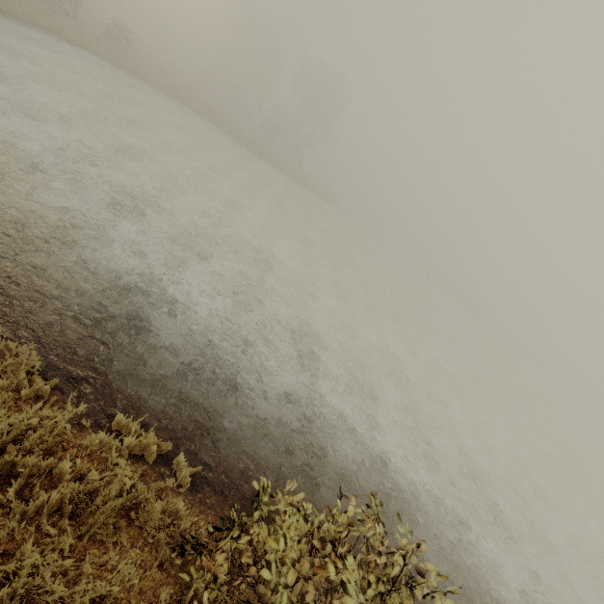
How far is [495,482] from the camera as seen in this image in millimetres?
10903

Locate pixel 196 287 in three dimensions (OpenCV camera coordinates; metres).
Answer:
(-2.95, -0.40, 8.62)

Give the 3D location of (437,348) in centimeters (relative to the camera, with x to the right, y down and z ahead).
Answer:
(944, 321, 2135)

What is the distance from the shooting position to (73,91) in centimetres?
1491

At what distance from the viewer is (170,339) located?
21.3ft

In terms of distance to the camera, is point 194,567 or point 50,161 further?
point 50,161

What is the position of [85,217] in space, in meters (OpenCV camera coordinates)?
(-5.57, -2.18, 7.95)

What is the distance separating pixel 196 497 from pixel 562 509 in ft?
53.2

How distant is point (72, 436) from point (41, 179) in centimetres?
734

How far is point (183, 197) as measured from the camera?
1326cm

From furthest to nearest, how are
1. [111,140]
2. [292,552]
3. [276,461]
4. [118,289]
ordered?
[111,140] → [118,289] → [276,461] → [292,552]

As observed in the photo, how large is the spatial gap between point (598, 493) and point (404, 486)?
803 inches

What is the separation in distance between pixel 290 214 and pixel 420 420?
18.0m

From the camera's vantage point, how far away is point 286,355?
28.8 ft

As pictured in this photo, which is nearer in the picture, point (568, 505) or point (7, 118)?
point (7, 118)

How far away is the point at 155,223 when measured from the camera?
10.1 meters

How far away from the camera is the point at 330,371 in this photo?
9.66 m

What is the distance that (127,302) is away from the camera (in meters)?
6.58

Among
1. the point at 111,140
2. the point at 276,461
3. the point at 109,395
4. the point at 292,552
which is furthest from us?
the point at 111,140

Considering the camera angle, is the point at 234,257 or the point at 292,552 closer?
the point at 292,552

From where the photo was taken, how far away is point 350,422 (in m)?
8.15
